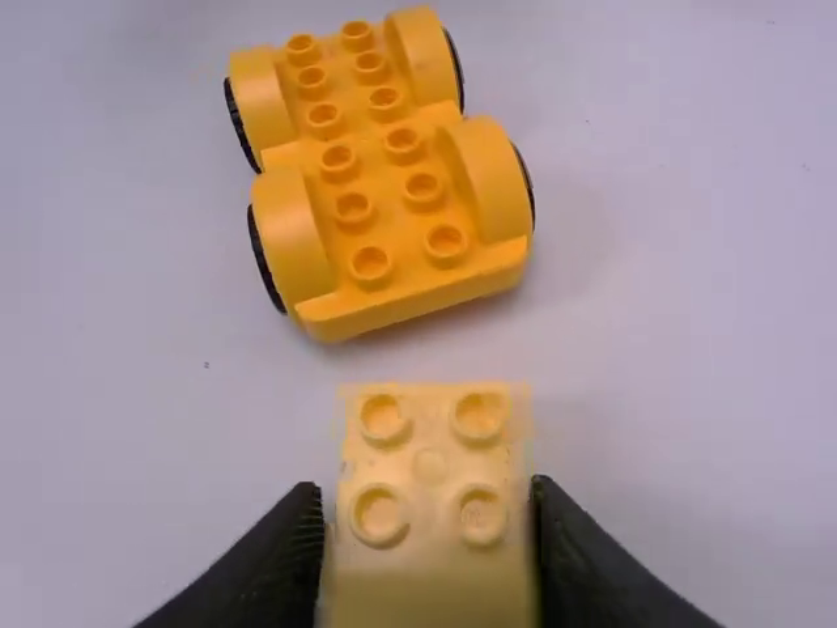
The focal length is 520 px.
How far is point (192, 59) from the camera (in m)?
0.188
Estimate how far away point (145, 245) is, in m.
0.145
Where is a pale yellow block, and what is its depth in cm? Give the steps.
Pixel: (432, 543)
Edges: (336, 505), (526, 505)
Apparent size = 526 − 336 = 190 px
Real size ≈ 3.1 cm
Depth = focal length × real size ÷ apparent size = 520 × 3.1 ÷ 190 = 8.5 cm
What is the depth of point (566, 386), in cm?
11.4
